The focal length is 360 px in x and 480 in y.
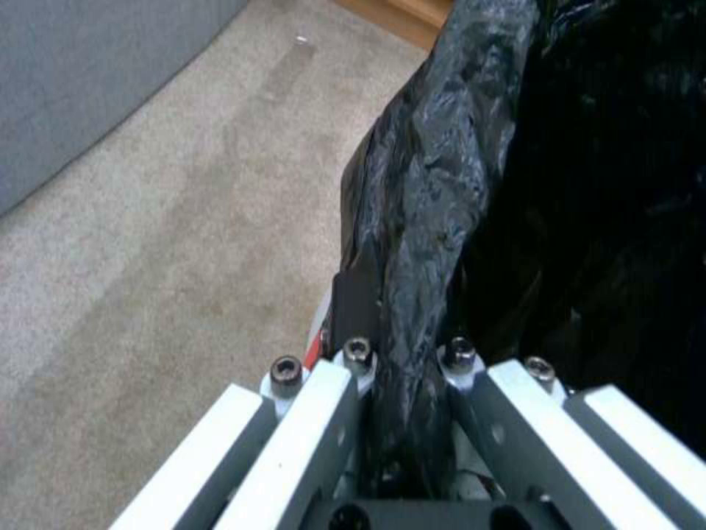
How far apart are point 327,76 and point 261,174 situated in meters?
0.28

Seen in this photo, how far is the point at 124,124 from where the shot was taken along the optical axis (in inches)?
21.12

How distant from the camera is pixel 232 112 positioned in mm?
616

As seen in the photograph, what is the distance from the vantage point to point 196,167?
21.03 inches

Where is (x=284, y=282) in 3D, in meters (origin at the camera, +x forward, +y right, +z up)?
(0.478, -0.090, -0.019)

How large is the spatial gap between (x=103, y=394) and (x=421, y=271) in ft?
1.25

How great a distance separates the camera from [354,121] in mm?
692

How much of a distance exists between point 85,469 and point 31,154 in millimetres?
286

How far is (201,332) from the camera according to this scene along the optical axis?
0.41 m

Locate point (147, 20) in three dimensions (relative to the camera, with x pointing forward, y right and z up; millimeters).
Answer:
(519, -299, 266)

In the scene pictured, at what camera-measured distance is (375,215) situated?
0.417 feet

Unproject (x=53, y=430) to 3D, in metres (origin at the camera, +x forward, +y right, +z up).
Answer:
(0.327, -0.276, -0.116)

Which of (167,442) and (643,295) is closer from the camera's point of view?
(643,295)

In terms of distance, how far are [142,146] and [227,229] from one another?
17.2 centimetres

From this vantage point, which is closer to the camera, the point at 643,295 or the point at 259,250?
the point at 643,295

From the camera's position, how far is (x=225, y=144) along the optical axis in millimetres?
575

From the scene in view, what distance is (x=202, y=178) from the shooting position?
1.731ft

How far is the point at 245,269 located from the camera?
0.47 m

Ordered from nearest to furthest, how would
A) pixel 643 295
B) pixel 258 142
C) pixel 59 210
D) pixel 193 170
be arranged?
pixel 643 295 < pixel 59 210 < pixel 193 170 < pixel 258 142

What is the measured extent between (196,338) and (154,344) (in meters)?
0.04

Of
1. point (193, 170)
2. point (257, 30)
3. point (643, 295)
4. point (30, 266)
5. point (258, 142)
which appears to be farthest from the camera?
point (257, 30)

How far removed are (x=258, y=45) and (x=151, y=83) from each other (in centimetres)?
24.5

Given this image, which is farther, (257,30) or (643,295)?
(257,30)
